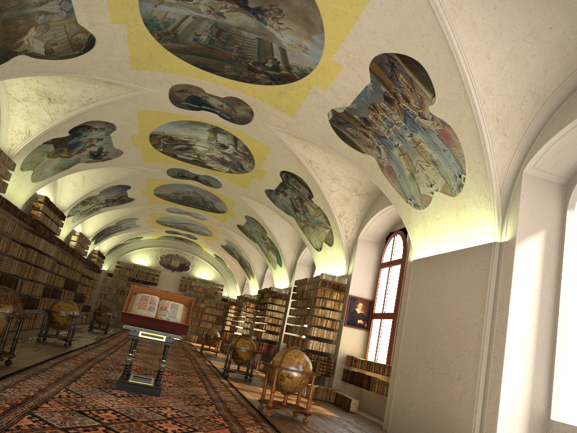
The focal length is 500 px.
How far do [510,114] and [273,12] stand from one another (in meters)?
4.76

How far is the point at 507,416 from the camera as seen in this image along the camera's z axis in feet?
26.5

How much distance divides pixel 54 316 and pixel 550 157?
1404 cm

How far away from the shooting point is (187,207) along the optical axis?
1091 inches

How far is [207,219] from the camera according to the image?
1147 inches

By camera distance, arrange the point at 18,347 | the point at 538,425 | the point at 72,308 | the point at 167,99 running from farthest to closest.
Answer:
the point at 72,308, the point at 167,99, the point at 18,347, the point at 538,425

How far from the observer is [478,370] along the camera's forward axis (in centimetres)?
862

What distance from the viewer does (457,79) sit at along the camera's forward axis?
8.52m

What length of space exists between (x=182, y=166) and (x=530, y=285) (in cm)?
1492

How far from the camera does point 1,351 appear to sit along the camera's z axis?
8917 millimetres

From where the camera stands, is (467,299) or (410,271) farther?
(410,271)

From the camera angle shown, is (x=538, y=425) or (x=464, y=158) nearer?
(x=538, y=425)

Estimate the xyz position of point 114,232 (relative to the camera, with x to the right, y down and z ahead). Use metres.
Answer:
(-11.42, 0.40, 32.72)

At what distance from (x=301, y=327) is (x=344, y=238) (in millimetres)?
3474

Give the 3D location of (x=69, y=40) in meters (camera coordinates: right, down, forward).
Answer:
(-4.71, -3.99, 10.74)

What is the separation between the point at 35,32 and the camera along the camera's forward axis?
10.1 m

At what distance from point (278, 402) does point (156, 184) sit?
15276 millimetres

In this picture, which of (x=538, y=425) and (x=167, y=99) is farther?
(x=167, y=99)

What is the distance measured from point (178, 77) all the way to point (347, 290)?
829cm

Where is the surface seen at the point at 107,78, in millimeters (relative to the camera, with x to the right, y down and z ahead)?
(-4592, -3771, 12702)

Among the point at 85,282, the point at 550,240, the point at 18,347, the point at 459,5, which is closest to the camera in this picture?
the point at 459,5

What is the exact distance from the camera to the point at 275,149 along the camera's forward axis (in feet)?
51.2

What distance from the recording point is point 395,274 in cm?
1513
